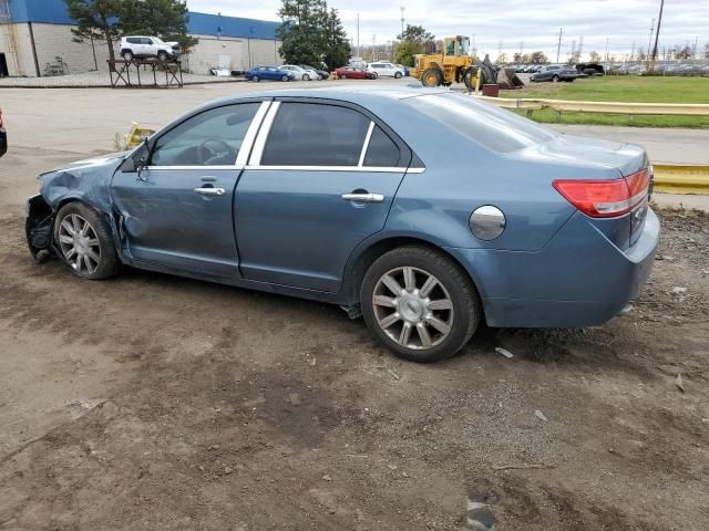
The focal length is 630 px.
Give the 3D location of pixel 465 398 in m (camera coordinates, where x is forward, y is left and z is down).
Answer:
(3.46, -0.62, 0.74)

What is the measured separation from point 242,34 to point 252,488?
77467 millimetres

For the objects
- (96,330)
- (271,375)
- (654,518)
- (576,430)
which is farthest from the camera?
(96,330)

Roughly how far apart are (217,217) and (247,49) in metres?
75.9

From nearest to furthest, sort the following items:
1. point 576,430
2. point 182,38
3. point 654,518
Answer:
point 654,518 < point 576,430 < point 182,38

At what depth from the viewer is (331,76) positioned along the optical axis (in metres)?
65.9

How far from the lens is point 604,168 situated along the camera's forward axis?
335cm

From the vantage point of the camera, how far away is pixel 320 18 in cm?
7038

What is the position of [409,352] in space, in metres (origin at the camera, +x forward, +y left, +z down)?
(3.83, -0.34, 0.53)

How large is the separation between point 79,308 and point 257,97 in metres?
2.12

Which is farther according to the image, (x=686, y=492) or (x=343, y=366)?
(x=343, y=366)

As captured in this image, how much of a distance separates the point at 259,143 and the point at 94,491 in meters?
2.41

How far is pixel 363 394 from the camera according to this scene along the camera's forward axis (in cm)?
352

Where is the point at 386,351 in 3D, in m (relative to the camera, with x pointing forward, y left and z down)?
(4.02, -0.20, 0.55)

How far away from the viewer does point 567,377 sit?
3660 millimetres

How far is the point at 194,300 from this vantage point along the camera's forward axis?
4941 millimetres

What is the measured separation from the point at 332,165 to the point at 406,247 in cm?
72

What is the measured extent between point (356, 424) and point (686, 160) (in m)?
10.5

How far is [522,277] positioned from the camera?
11.2 feet

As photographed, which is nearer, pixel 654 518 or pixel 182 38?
pixel 654 518

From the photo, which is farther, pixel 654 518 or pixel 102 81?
pixel 102 81

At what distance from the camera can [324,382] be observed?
3.66 m

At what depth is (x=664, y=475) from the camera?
9.20 ft
